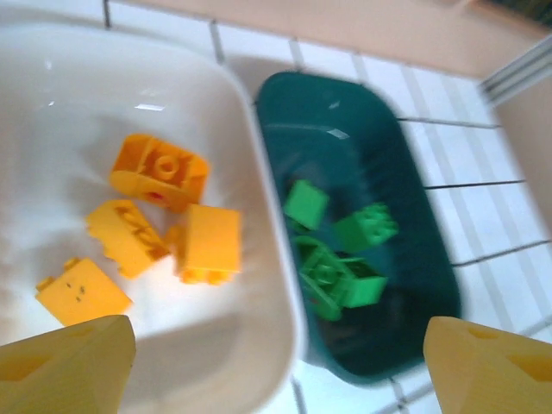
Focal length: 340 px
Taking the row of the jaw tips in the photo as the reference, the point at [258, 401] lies below it.
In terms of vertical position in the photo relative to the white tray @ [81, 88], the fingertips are further down.
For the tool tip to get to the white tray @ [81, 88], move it 13.7 centimeters left, 4.3 centimeters up and 18.0 centimeters forward.
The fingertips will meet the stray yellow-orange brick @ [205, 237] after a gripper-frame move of 4.2 centimeters left, 3.1 centimeters down and 10.1 centimeters forward.
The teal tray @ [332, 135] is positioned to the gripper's right.
